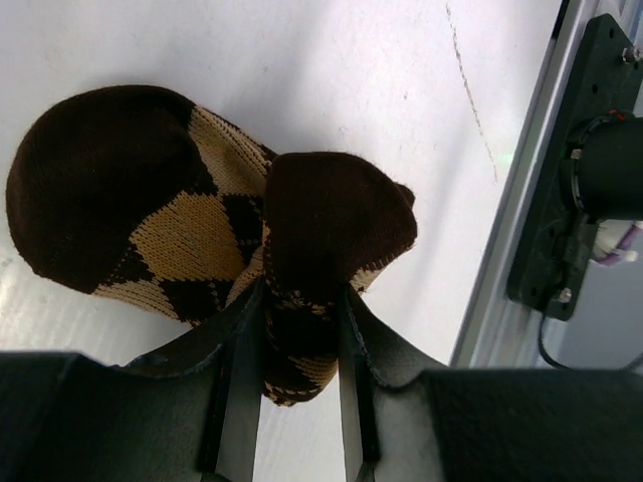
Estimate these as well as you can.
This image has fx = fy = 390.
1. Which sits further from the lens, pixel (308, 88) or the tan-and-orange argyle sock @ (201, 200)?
pixel (308, 88)
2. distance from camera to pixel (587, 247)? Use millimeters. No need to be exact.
273
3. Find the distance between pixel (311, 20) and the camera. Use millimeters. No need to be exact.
165
